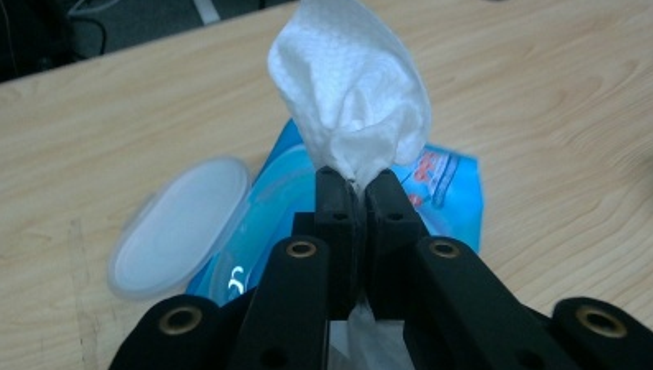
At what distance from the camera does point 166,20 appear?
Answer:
1414 millimetres
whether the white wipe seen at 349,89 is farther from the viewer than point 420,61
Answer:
No
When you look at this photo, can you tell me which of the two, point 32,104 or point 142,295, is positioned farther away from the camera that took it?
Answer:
Point 32,104
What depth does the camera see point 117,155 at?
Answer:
281 millimetres
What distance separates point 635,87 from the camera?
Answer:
319 millimetres
